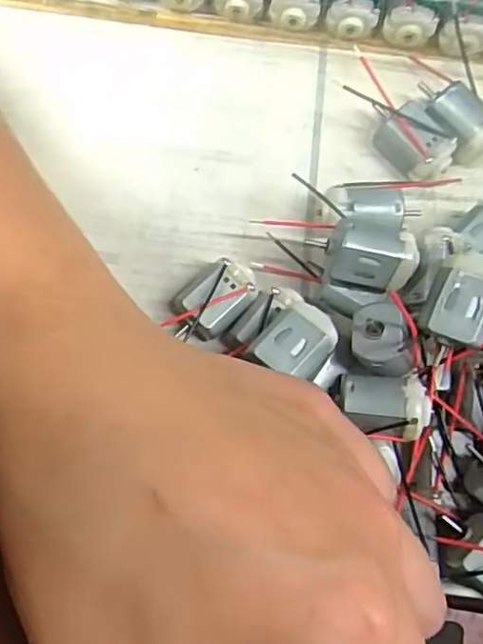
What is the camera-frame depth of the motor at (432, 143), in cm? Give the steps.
Edge pixels: (386, 113), (438, 177)
Physical span parallel to the image plane ≈ 3.1 cm
Span in pixels = √((438 - 386)² + (177 - 113)²) = 82 px
Focal length ≈ 610 px
Depth = focal length × physical span / span in pixels = 610 × 3.1 / 82 = 23.1 cm
